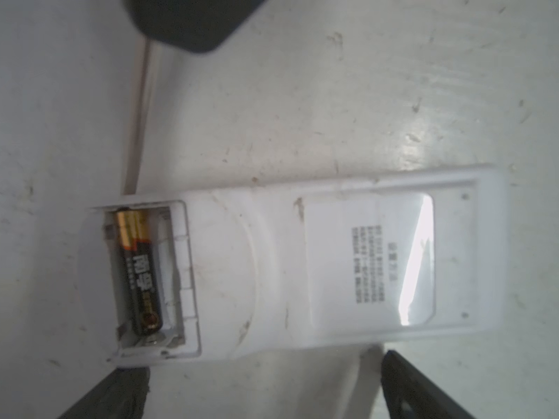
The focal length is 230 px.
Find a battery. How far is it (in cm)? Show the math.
Location: (131, 219)
Edges: (129, 209), (148, 335)
Size in pixels = √((148 − 129)² + (335 − 209)²) = 127 px
Real size ≈ 4.1 cm
Distance from the camera = focal length × real size ÷ size in pixels = 230 × 4.1 ÷ 127 = 7.4 cm
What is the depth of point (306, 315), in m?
0.075
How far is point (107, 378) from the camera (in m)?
0.077
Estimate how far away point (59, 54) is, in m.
0.090
